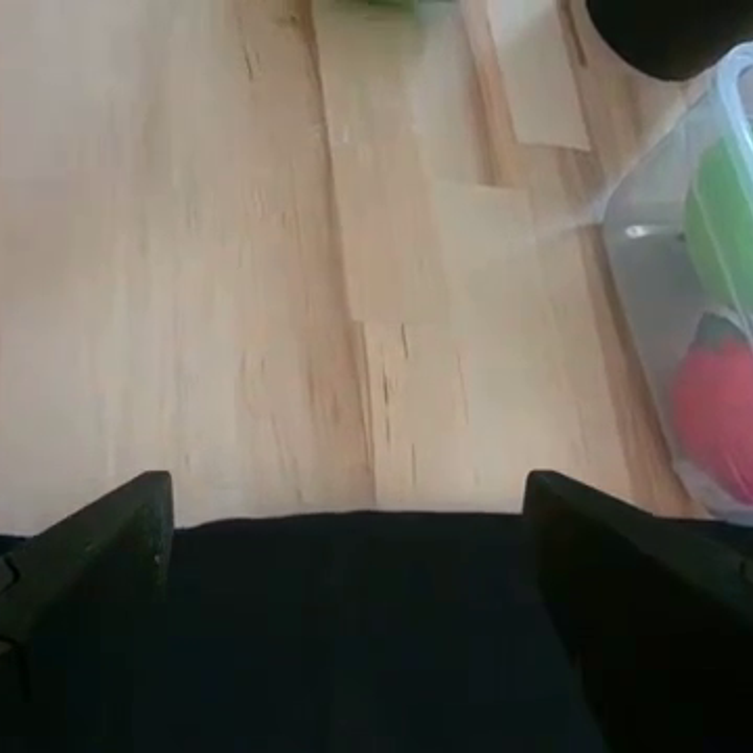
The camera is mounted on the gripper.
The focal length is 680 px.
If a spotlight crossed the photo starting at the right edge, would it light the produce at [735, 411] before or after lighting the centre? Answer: Before
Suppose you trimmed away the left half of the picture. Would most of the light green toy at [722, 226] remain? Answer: Yes
